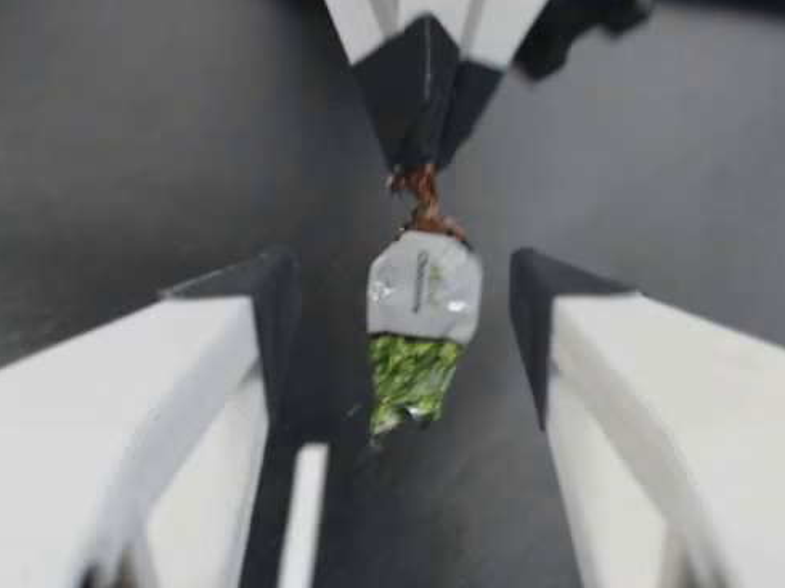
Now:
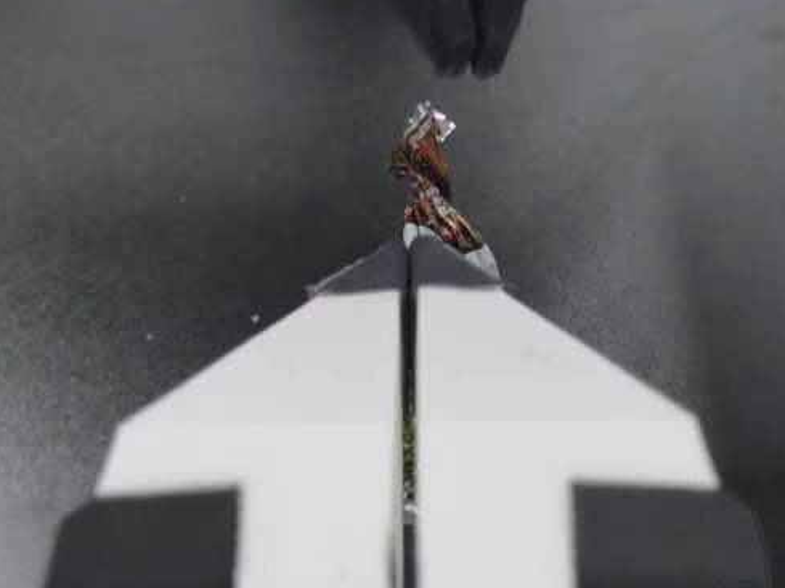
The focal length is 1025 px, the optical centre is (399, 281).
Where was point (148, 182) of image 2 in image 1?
[148, 231]
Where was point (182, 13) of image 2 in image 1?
[194, 89]
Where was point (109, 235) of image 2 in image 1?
[109, 272]
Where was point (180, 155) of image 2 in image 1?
[179, 212]
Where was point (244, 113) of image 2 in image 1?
[240, 184]
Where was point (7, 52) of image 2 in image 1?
[33, 99]
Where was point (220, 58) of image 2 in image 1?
[224, 134]
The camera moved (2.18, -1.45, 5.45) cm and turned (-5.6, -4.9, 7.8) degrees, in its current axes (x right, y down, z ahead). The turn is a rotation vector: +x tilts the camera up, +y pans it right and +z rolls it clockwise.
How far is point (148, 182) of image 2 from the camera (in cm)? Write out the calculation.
In image 1: (148, 231)
Lens distortion: small
Without the rotation = (148, 231) rotated by (5.6, 4.9, -7.8) degrees = (226, 160)
Shift in x = 226 − 148 = 78 px
Pixels from centre = 226 − 399 = -173 px
Depth = (focal length × move right − pixels from centre × move ahead) / shift = (1025 × 2.18 − (-173) × 5.45) / 78 = (2234.5 − (-942.85)) / 78 = 3177.35 / 78 = 40.7 cm
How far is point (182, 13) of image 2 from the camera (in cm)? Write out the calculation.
In image 1: (194, 89)
Lens distortion: small
Without the rotation = (194, 89) rotated by (5.6, 4.9, -7.8) degrees = (249, 11)
Shift in x = 249 − 182 = 67 px
Pixels from centre = 249 − 399 = -150 px
Depth = (focal length × move right − pixels from centre × move ahead) / shift = (1025 × 2.18 − (-150) × 5.45) / 67 = (2234.5 − (-817.5)) / 67 = 3052 / 67 = 45.6 cm
